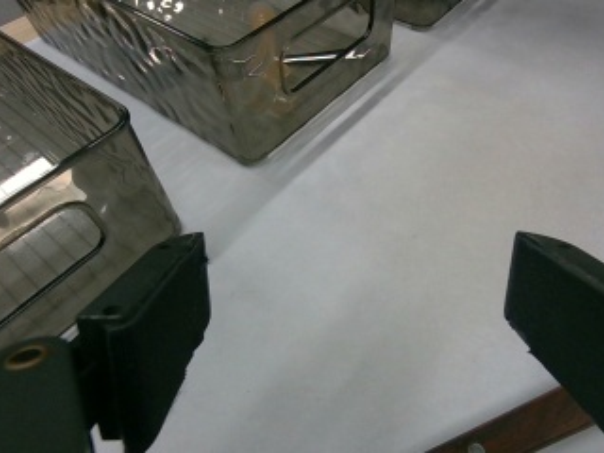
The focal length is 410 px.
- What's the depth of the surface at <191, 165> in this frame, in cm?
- 25.2 centimetres
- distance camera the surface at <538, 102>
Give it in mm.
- 259 millimetres
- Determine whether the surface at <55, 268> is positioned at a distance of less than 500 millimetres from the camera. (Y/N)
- Y
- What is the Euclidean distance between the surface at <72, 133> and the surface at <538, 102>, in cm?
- 29.3 centimetres
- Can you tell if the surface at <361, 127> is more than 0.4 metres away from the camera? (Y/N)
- N
